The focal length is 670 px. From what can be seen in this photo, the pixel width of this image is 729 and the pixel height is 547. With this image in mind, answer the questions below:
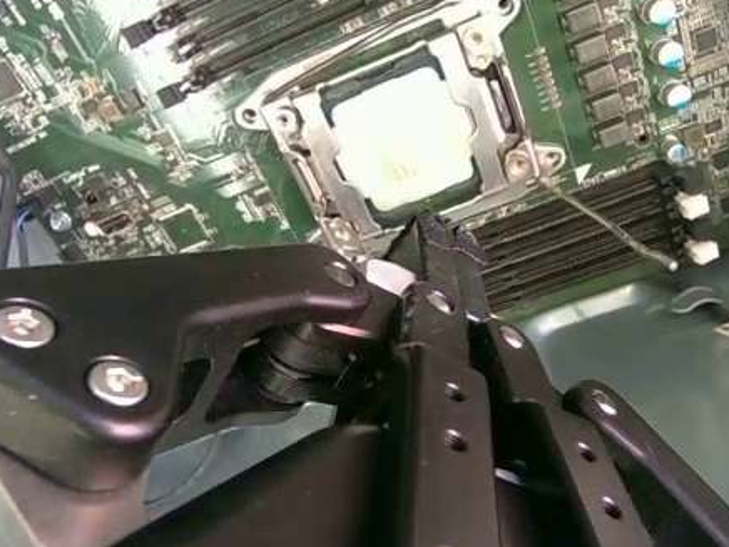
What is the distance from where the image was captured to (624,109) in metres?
0.228

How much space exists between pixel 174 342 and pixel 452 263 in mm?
78

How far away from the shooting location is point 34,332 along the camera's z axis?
2.78 inches

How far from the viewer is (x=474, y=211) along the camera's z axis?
25.0cm

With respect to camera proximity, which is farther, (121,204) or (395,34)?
(121,204)

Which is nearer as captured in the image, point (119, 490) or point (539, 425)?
point (119, 490)

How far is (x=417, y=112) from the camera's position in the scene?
225 millimetres

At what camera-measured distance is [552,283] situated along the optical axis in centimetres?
26.4

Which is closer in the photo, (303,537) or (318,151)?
(303,537)

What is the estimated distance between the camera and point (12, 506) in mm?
65

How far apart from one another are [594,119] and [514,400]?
15.7 cm

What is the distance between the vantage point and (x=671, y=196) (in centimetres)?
23.6

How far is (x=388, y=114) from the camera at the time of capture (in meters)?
0.226

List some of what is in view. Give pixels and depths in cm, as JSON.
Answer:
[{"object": "thin lever", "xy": [626, 236], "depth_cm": 25.0}, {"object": "cover", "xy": [305, 146], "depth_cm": 23.6}, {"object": "cpu", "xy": [408, 138], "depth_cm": 23.0}]

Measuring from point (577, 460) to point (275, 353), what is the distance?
4.9 cm

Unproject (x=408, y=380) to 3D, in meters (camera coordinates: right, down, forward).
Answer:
(0.006, 0.015, 0.091)

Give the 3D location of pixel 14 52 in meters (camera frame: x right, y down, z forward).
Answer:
(-0.118, -0.075, 0.229)

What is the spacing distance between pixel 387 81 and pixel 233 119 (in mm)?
57
